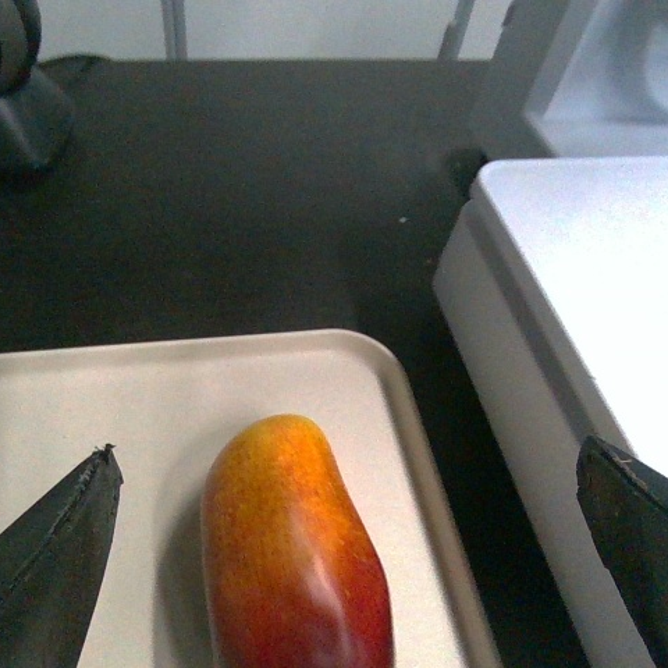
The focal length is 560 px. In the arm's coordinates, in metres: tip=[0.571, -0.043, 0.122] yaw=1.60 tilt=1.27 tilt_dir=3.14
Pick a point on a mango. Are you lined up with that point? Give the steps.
Mango: pixel (294, 550)
Going straight down, the gripper lands at: (304, 613)
Offset right in the image ~ -0.002 m
Offset up in the image ~ 0.018 m
Image right, in the arm's axes = (cos(yaw), sin(yaw)) = (cos(1.60), sin(1.60)) = (-0.029, 1.000)
Image up, in the arm's axes = (-sin(yaw), cos(yaw)) = (-1.000, -0.029)
Move = offset right * image right + offset up * image up = -0.002 * (-0.029, 1.000) + 0.018 * (-1.000, -0.029) = (-0.018, -0.003) m
Target = tip + move = (0.571, -0.043) + (-0.018, -0.003) = (0.553, -0.046) m
Distance to move = sqrt((-0.018)**2 + (-0.003)**2) = 0.018 m
Lined up (within 0.02 m)? 0.018 < 0.02, so yes
